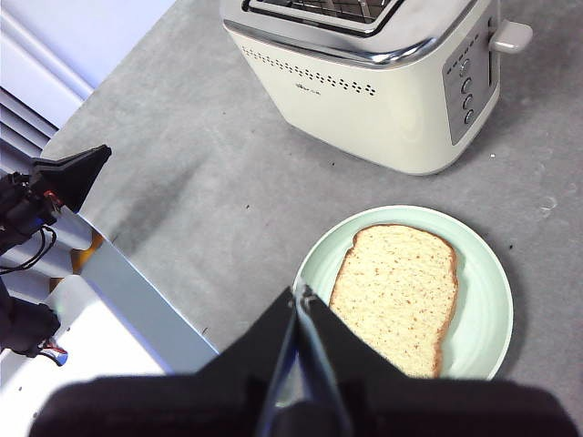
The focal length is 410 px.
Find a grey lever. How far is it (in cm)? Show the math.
Position in the image: (513, 36)
Edges: (507, 53), (514, 23)
Apparent size = √((514 - 507)² + (53 - 23)²) = 31 px
Actual size ≈ 2.6 cm
Depth = focal length × actual size / apparent size = 410 × 2.6 / 31 = 34.4 cm
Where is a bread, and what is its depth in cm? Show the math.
Position in the image: (395, 287)
Edges: (335, 284), (453, 311)
Apparent size = √((453 - 335)² + (311 - 284)²) = 121 px
Actual size ≈ 11.1 cm
Depth = focal length × actual size / apparent size = 410 × 11.1 / 121 = 37.6 cm
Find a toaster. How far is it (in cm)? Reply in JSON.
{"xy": [392, 81], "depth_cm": 31.8}
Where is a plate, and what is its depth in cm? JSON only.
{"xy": [476, 341], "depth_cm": 35.3}
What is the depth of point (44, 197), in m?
0.457
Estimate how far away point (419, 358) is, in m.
0.349
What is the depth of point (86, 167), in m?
0.473
